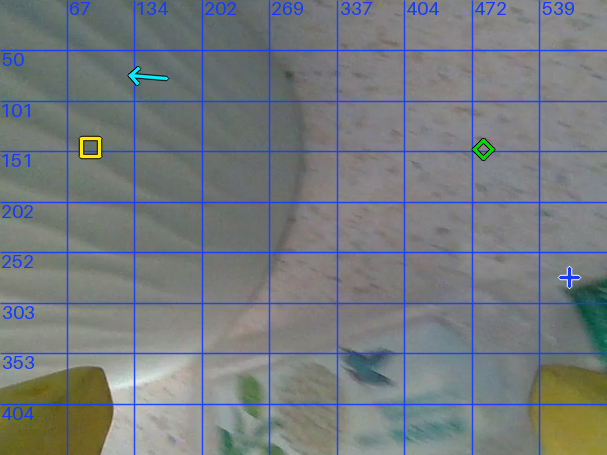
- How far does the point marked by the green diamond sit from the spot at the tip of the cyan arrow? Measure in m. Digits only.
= 0.132
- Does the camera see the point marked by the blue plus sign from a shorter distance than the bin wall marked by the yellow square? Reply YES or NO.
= NO
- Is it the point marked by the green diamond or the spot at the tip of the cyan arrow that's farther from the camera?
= point marked by the green diamond
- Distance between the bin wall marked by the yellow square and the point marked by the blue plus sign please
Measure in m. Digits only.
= 0.155
